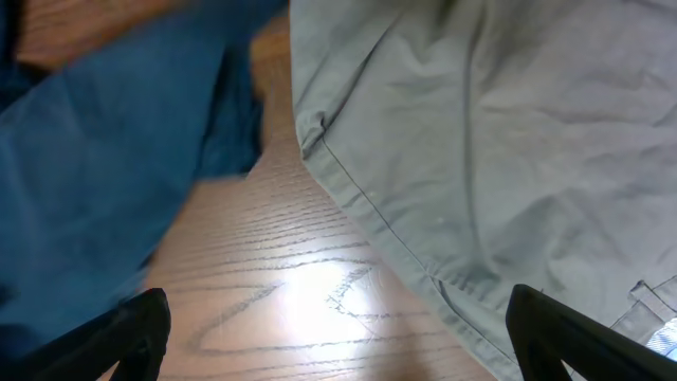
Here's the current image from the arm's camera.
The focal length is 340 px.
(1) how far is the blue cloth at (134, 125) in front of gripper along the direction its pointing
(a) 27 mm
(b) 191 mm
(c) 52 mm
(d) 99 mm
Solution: (b)
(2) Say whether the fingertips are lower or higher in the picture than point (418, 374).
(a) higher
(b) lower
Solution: (a)
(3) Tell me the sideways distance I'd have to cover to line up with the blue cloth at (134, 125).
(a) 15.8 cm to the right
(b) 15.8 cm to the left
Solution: (b)
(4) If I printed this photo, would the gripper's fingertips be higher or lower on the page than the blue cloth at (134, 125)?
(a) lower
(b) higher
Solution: (a)
